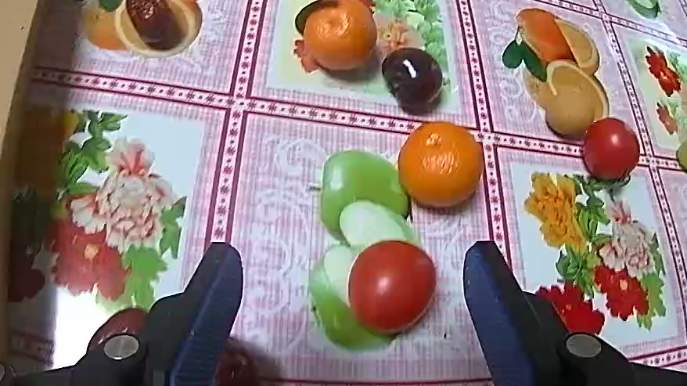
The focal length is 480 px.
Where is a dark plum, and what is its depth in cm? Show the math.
Pixel: (413, 80)
Edge pixels: (391, 93), (439, 65)
Span in the image = √((439 − 391)² + (93 − 65)²) = 56 px
Actual span ≈ 2.7 cm
Depth = focal length × actual span ÷ span in the image = 480 × 2.7 ÷ 56 = 23.1 cm
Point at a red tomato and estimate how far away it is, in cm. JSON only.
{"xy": [392, 285], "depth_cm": 16.2}
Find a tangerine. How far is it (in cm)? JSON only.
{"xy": [339, 33], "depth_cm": 21.8}
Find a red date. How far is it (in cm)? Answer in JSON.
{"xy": [149, 16], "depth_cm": 20.8}
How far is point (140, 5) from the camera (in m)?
0.209
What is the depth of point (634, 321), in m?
0.200
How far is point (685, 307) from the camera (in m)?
0.209
